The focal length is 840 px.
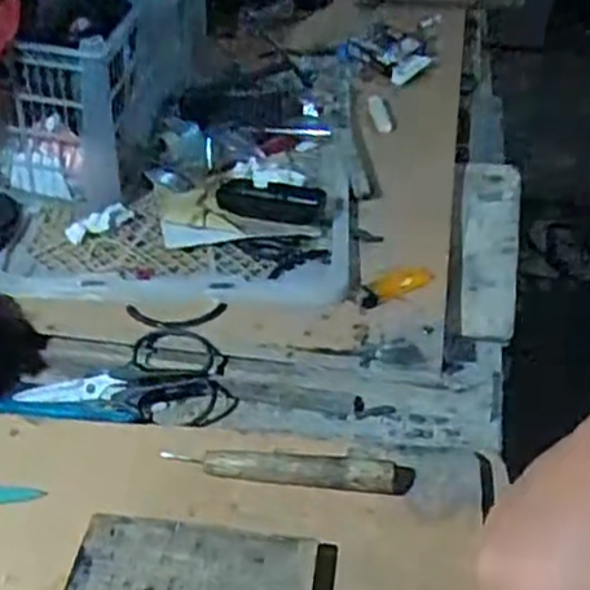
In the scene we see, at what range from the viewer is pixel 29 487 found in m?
0.637

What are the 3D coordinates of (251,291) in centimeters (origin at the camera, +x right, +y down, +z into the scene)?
(-4.0, -0.3, 77.7)

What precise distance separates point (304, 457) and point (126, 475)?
138 mm

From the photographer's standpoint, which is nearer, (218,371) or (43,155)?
(218,371)

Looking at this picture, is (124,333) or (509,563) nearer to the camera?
(509,563)

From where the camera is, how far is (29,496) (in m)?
0.632

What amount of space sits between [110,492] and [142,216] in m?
0.327

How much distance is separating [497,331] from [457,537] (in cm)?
25.1

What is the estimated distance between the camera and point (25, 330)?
75.1cm

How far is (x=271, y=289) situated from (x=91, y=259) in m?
0.183

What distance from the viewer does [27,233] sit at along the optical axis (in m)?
0.852

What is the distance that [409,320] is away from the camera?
2.471 ft

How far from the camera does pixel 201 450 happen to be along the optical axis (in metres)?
0.653

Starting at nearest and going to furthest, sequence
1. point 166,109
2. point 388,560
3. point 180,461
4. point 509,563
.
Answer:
1. point 509,563
2. point 388,560
3. point 180,461
4. point 166,109

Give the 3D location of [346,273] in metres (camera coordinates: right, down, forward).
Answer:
(0.047, -0.020, 0.784)

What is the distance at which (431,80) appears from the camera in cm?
112.2

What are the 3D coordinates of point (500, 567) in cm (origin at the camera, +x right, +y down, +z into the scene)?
(7.6, 10.1, 31.3)

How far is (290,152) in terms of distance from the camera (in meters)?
0.979

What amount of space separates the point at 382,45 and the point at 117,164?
472mm

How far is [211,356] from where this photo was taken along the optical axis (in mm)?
740

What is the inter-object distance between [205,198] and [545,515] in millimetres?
640

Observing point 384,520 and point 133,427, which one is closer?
point 384,520

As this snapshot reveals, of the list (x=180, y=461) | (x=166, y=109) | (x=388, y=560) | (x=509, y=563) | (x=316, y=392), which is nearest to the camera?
(x=509, y=563)
